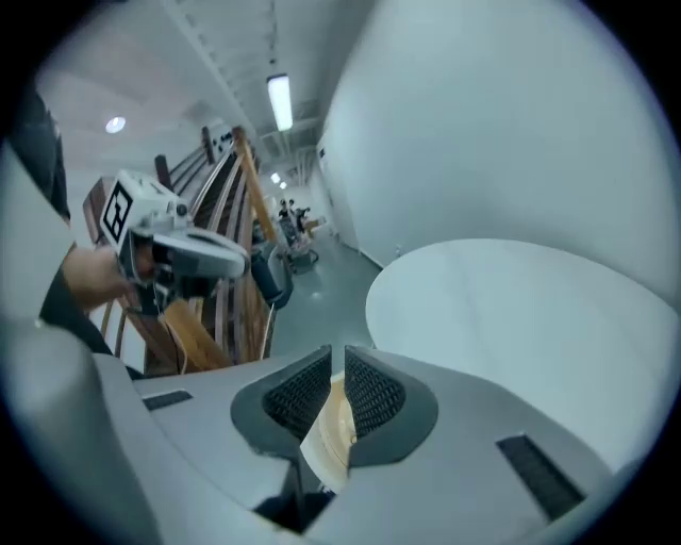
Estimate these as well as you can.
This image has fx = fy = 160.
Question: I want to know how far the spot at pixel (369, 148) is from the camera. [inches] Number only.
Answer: 48.1

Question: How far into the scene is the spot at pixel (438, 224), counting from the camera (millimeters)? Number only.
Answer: 817

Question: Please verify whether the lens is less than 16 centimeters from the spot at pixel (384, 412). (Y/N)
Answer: Y.

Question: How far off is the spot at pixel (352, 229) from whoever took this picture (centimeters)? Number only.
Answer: 253.6

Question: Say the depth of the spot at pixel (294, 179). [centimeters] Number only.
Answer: 396.8

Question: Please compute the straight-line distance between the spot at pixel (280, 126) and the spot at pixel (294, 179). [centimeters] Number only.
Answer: 213.4

